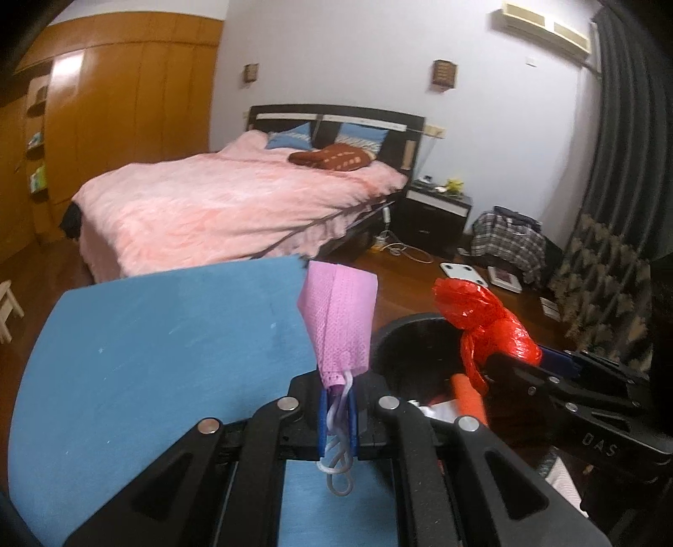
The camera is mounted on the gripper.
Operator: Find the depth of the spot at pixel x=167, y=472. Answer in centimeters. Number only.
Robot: 4.2
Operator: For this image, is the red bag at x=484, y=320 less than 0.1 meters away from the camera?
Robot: No
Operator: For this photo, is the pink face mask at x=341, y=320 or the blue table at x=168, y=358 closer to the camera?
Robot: pink face mask
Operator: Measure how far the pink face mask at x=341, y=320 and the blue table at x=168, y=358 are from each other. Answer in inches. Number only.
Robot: 12.3
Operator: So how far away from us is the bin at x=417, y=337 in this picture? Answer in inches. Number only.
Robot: 16.0
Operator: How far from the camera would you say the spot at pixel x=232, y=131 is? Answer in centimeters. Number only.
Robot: 261.9
